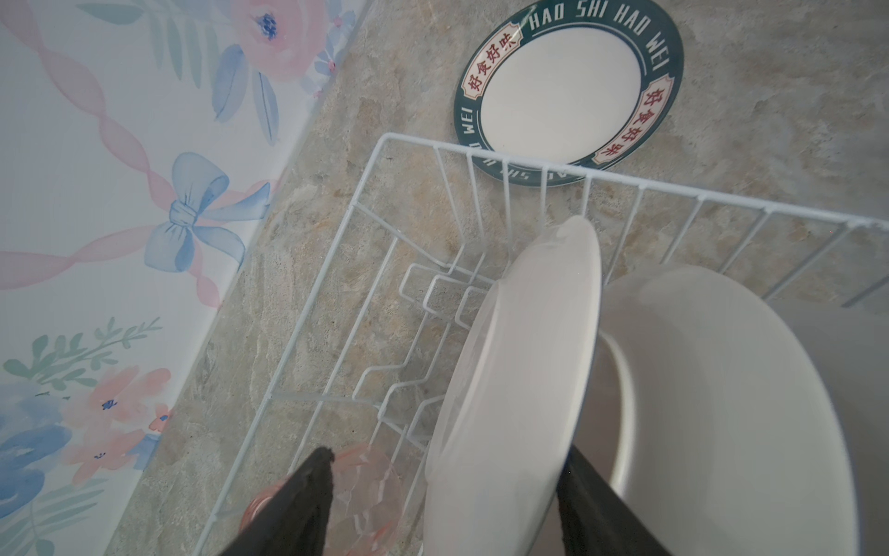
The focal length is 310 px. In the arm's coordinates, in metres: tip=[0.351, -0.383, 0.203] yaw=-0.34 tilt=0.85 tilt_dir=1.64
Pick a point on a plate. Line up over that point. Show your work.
Plate: at (569, 85)
Where the gripper would land: (528, 415)
Error right in the image ~ 0.066 m
Error up in the image ~ 0.282 m
Image right, in the arm's axes = (cos(yaw), sin(yaw)) = (cos(-0.34), sin(-0.34)) = (0.943, -0.333)
Image up, in the arm's axes = (-sin(yaw), cos(yaw)) = (0.333, 0.943)
Move = error right * image right + error up * image up = 0.066 * (0.943, -0.333) + 0.282 * (0.333, 0.943) = (0.156, 0.244) m
New position = tip + move = (0.351, -0.383) + (0.156, 0.244) = (0.507, -0.139) m
Length of the move = sqrt(0.156**2 + 0.244**2) = 0.290 m
Lined up before moving (within 0.02 m)? 0.290 >= 0.02, so no
